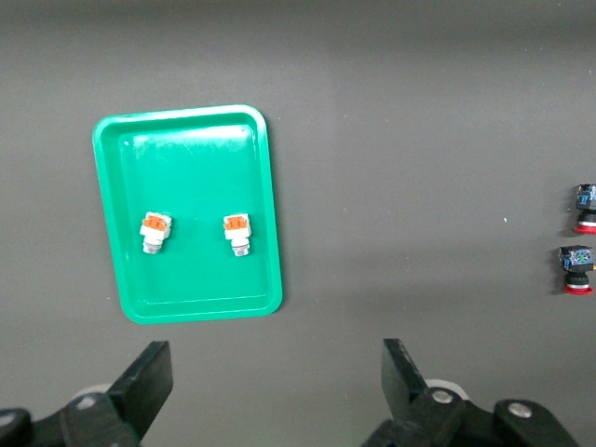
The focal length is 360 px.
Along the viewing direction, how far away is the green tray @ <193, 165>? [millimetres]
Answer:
574 millimetres
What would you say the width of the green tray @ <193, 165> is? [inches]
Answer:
10.5 inches
